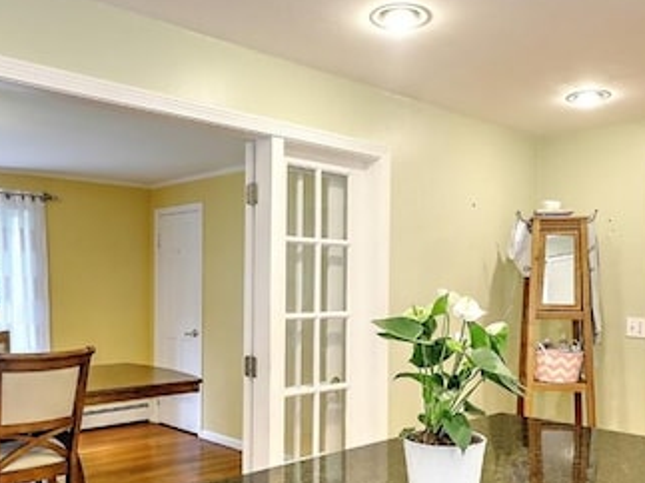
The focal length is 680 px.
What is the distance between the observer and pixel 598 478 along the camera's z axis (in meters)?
1.58

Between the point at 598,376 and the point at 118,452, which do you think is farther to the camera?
the point at 118,452

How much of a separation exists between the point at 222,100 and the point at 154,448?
3.79m

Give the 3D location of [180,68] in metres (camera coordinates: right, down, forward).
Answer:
(-0.50, -0.61, 2.51)

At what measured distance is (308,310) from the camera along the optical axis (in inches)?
120

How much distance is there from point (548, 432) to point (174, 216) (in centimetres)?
482

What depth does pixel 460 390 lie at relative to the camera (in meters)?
1.33

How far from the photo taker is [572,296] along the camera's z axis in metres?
3.54

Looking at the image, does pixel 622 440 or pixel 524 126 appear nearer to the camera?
pixel 622 440

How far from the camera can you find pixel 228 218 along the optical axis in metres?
5.71

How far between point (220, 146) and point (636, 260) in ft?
9.01

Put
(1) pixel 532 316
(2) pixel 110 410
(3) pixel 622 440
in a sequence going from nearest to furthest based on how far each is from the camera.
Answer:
(3) pixel 622 440
(1) pixel 532 316
(2) pixel 110 410

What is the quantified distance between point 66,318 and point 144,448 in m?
1.43

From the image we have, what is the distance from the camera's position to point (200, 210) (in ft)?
19.8

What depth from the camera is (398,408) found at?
323 cm

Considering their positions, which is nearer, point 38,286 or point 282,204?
point 282,204

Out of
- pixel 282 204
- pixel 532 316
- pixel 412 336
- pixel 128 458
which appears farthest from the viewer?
pixel 128 458

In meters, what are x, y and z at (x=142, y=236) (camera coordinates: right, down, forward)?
(-1.72, -0.04, 6.67)

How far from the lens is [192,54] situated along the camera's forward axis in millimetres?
2550

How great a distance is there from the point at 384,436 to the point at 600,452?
149 centimetres

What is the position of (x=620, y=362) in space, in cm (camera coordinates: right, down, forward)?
(164, 67, 364)

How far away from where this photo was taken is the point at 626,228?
3.65 meters

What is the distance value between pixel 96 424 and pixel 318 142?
4.28m
